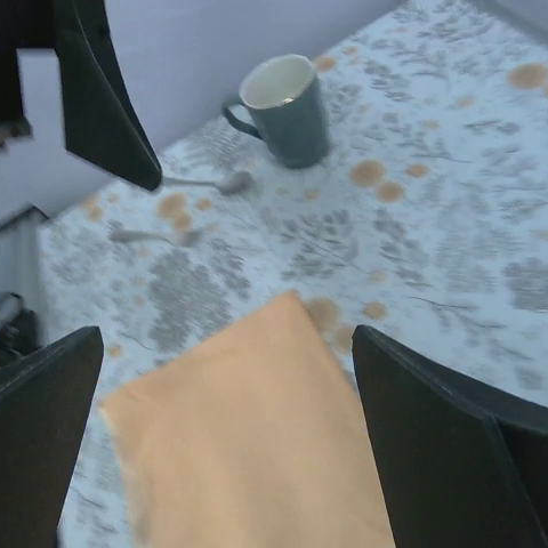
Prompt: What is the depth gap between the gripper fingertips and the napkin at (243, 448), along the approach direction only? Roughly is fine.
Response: about 3 inches

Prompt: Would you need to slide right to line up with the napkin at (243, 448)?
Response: yes

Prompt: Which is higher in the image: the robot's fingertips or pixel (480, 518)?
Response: the robot's fingertips

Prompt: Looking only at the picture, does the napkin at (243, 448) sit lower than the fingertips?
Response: yes

